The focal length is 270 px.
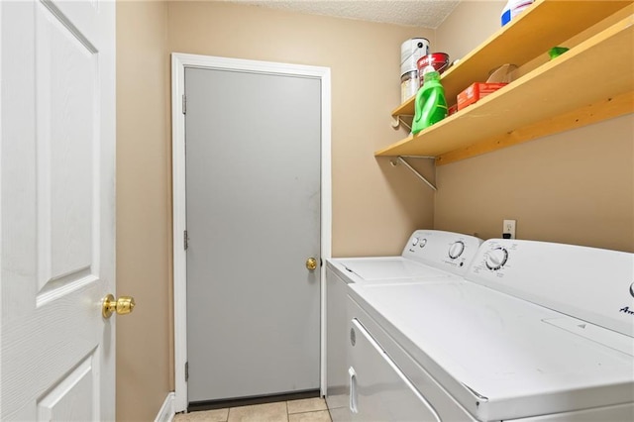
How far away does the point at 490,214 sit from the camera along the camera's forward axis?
5.05ft

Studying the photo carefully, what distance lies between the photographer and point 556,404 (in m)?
0.53

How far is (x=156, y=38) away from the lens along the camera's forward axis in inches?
60.8

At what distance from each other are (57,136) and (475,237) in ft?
5.85

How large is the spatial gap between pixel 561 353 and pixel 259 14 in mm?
2242

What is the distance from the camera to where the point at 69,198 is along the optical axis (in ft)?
2.18

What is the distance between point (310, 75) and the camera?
6.15 feet

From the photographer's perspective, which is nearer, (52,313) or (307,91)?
(52,313)

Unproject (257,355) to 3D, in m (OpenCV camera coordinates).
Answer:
(-0.40, 0.96, 1.82)

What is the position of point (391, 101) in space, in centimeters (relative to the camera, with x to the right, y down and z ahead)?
(55, -80, 200)

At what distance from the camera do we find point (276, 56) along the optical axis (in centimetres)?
185

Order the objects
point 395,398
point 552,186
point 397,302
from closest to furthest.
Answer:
point 395,398
point 397,302
point 552,186

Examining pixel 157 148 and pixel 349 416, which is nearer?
pixel 349 416

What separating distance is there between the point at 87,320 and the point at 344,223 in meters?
1.47

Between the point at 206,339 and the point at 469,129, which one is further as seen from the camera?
the point at 206,339

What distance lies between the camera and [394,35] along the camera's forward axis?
6.57 feet

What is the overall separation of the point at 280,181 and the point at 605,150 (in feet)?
5.07

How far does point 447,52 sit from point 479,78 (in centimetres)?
61

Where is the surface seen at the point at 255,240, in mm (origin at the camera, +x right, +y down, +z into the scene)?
(-410, 193, 1814)

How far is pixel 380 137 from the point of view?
1.99m

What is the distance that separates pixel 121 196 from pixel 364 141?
1483mm

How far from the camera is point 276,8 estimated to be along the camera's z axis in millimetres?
1840

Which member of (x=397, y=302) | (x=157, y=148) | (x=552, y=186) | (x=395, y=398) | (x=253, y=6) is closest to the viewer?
(x=395, y=398)
